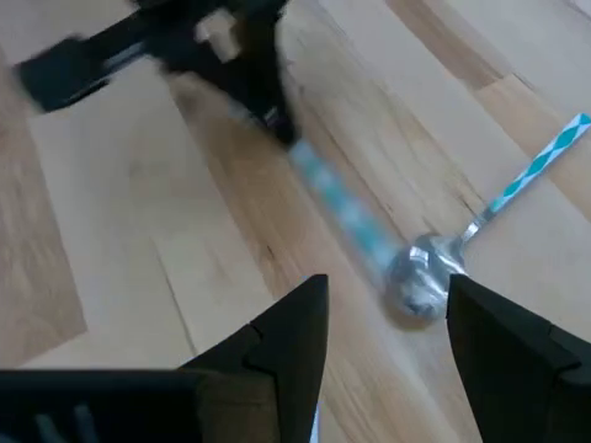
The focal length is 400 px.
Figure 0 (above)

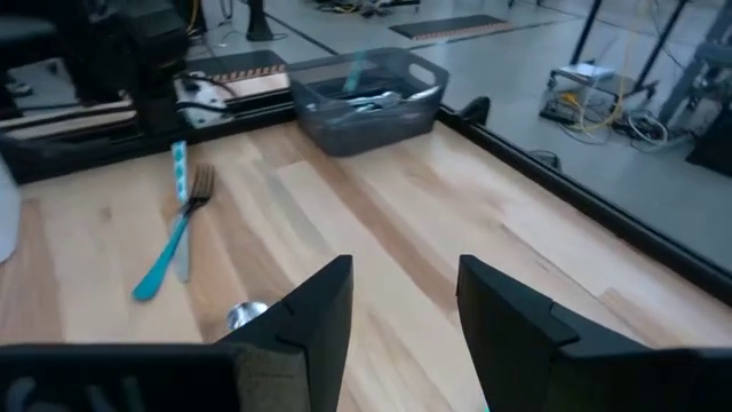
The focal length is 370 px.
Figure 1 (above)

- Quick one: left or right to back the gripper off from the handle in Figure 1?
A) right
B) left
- A
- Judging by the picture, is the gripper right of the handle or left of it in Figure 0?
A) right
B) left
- B
